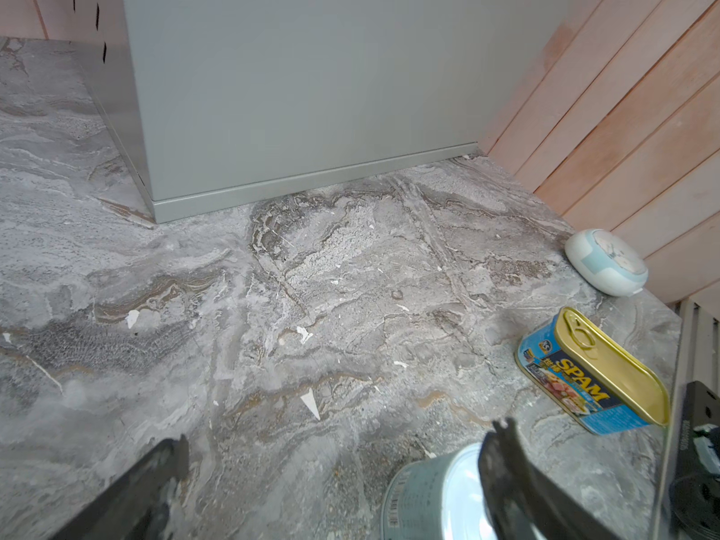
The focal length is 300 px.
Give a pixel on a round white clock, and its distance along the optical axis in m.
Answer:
(606, 261), 0.434 m

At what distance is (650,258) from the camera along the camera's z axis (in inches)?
22.42

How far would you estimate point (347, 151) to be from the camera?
337 mm

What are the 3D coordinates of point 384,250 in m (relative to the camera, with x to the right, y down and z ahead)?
(0.023, -0.019, 0.327)

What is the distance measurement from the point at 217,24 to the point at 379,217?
0.748 feet

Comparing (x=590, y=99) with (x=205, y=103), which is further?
(x=590, y=99)

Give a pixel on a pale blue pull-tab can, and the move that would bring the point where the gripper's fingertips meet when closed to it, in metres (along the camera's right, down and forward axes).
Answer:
[433,495], offset (0.046, 0.049, 0.056)

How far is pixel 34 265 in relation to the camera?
0.181 m

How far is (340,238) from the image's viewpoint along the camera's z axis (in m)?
0.312

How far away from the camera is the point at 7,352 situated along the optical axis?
0.150 meters

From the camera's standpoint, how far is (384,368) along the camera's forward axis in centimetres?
24.3

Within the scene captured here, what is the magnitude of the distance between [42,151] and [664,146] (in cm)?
79.2

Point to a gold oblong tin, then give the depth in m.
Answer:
[597, 374], 0.265 m

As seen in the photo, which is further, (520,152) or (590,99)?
(520,152)

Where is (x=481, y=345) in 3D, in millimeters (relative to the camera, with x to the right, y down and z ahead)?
(113, 68, 300)

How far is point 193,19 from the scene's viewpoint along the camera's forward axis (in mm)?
162

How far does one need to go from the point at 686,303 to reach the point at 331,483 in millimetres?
651

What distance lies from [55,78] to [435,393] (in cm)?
47.0

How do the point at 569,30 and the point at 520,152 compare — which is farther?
the point at 520,152

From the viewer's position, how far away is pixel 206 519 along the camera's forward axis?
14.7 centimetres
